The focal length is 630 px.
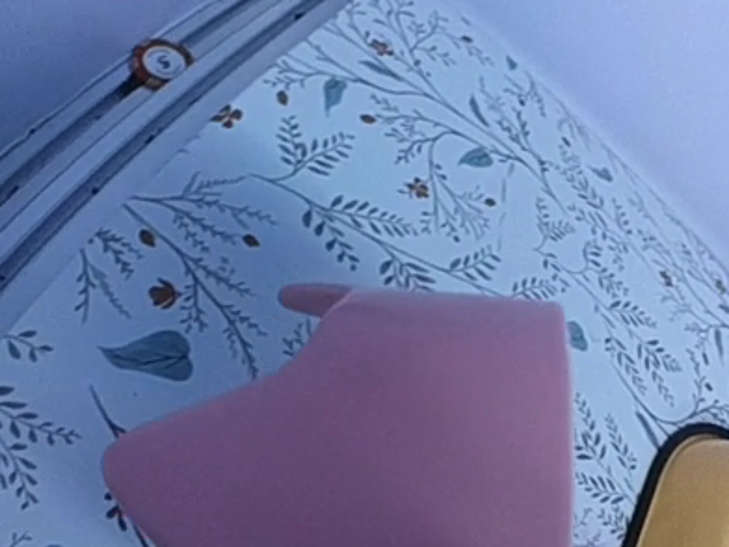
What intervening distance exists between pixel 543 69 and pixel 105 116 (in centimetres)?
33.8

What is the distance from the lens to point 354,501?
78mm

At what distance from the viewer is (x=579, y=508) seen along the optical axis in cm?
28.5

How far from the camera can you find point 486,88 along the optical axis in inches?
16.48

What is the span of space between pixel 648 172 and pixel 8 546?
1.685 ft

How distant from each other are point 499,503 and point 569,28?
1.512ft

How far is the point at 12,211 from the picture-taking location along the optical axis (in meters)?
0.255

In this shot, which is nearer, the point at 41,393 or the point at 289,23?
the point at 41,393

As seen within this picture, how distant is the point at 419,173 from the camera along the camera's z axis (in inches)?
13.28

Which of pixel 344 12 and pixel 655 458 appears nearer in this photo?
pixel 655 458

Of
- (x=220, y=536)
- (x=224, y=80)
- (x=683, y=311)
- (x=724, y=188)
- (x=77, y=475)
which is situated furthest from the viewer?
(x=724, y=188)

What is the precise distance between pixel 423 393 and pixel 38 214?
20.7 centimetres

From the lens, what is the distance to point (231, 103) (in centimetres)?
29.4

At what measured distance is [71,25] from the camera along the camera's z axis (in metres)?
0.251

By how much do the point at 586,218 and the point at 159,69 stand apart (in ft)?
0.936

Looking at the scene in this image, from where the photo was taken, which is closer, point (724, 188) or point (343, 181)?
point (343, 181)

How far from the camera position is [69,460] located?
0.610ft

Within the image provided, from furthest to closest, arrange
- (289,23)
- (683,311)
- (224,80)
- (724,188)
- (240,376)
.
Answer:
(724,188) → (683,311) → (289,23) → (224,80) → (240,376)

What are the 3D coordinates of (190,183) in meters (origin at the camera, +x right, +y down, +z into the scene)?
(-0.074, -0.039, 0.262)

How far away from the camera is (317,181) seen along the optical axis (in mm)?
298

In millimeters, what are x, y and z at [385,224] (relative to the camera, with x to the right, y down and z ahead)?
(10, -24, 308)

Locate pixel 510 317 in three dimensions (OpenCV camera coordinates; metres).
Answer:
(0.024, 0.007, 0.103)

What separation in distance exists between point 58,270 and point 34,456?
0.069m
